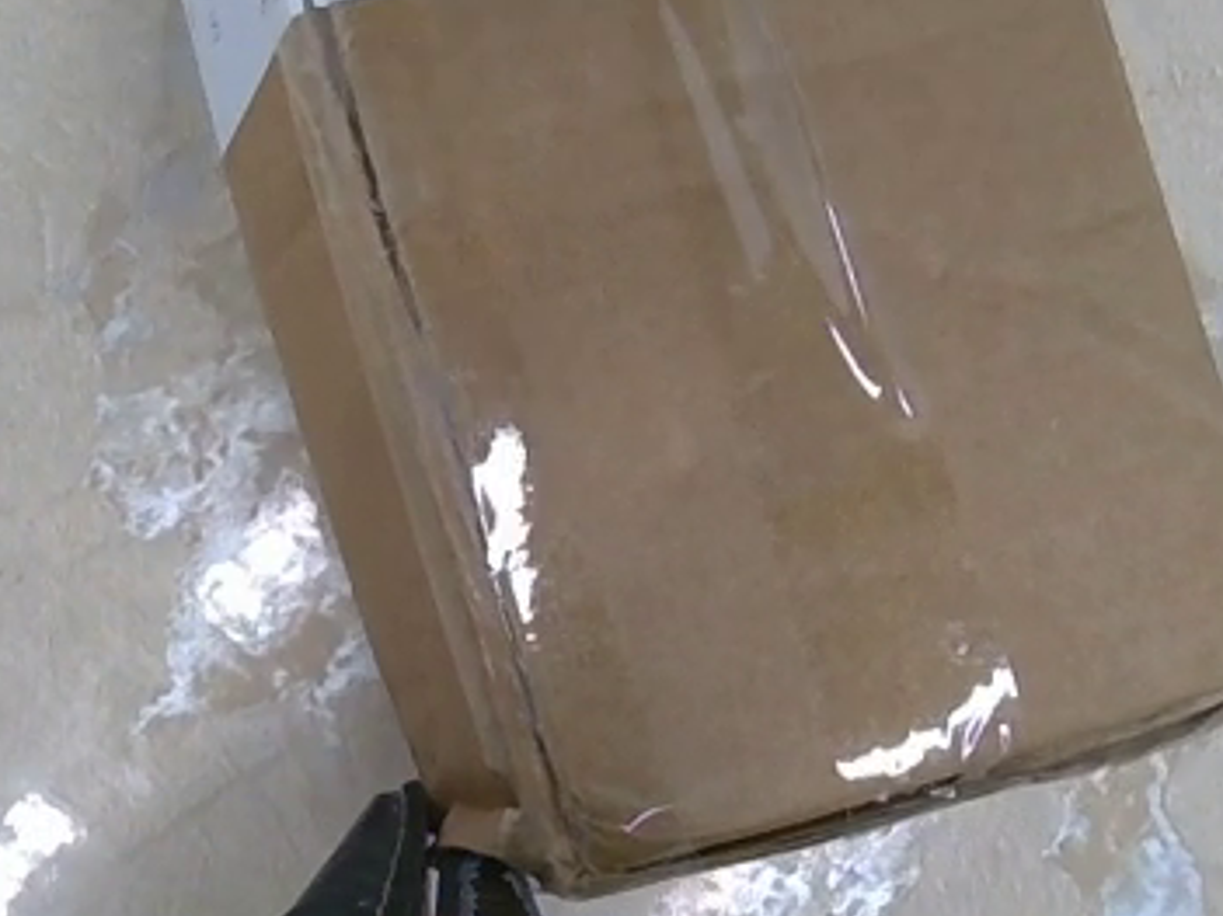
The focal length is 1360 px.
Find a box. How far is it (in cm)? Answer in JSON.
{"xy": [764, 416], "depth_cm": 11.9}
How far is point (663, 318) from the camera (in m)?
0.12
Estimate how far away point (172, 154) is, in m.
0.19
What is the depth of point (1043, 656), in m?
0.12
